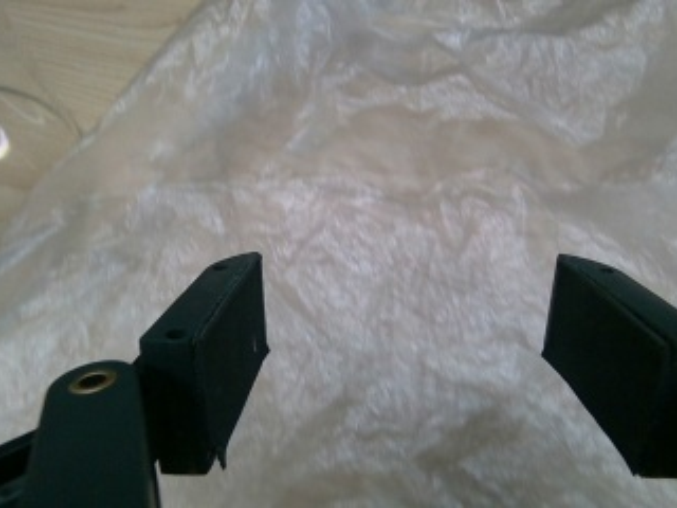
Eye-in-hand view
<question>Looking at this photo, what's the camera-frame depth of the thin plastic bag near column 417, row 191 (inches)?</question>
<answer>Roughly 6.3 inches</answer>
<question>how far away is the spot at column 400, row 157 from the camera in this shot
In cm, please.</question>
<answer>Roughly 16.8 centimetres</answer>
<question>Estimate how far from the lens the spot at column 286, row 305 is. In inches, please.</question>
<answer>Roughly 5.5 inches</answer>
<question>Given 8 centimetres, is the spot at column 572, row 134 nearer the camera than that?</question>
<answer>No</answer>
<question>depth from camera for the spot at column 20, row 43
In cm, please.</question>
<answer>Roughly 21.7 centimetres</answer>
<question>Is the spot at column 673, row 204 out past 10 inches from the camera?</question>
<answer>No</answer>
